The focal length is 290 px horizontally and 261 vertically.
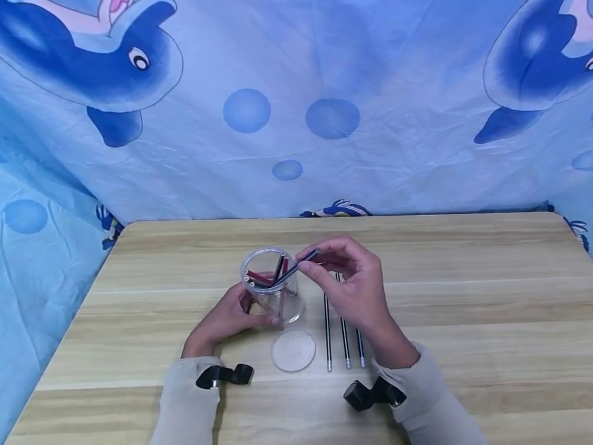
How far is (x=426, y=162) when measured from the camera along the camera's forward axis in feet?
1.706

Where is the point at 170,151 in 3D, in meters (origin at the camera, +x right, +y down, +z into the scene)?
(-0.210, -0.134, 0.522)

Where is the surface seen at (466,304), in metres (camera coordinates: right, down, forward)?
(0.315, 0.169, 0.493)

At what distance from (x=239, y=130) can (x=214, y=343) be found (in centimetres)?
37.3

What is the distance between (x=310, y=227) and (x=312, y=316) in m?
0.228

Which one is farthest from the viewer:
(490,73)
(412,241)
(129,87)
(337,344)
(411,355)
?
(412,241)

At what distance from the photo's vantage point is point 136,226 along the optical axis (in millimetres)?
710

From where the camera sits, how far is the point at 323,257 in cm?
35.7

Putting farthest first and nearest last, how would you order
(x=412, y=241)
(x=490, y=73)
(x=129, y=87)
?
(x=412, y=241) > (x=129, y=87) > (x=490, y=73)

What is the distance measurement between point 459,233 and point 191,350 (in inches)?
21.98

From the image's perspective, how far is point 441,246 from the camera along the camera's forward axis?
22.47 inches

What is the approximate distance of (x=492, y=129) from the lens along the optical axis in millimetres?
446

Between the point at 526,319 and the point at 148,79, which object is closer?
the point at 148,79

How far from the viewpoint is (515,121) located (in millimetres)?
426

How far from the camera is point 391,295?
0.530 meters

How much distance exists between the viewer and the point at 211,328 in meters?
0.446

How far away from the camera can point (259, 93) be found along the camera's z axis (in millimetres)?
438

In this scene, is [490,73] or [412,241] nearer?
[490,73]

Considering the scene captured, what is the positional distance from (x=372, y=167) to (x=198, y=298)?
1.411 ft

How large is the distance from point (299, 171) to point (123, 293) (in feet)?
1.380

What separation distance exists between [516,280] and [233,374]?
539mm

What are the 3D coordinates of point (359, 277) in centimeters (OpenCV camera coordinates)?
(7.0, 6.7, 30.9)

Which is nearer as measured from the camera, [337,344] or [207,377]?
[207,377]
